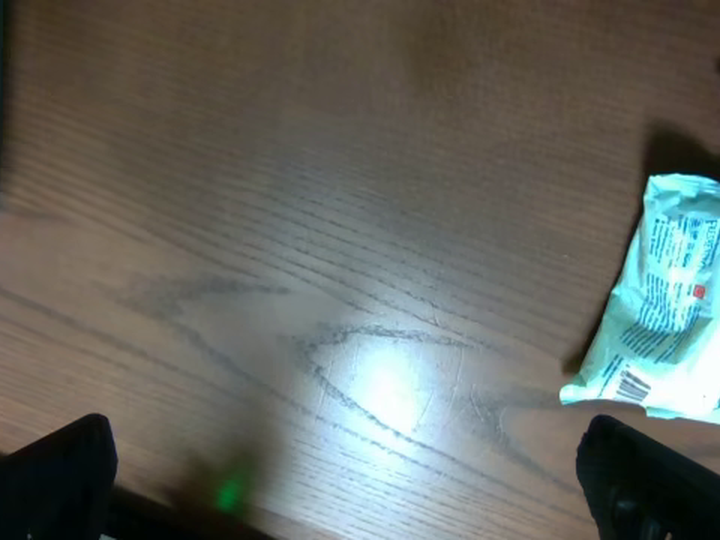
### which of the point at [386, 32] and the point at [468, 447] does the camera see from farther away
point at [468, 447]

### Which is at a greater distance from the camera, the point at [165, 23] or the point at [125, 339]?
point at [125, 339]

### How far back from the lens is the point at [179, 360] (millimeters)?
308

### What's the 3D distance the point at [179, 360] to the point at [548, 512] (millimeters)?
247

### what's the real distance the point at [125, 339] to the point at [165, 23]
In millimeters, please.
192

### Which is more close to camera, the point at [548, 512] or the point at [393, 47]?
point at [393, 47]

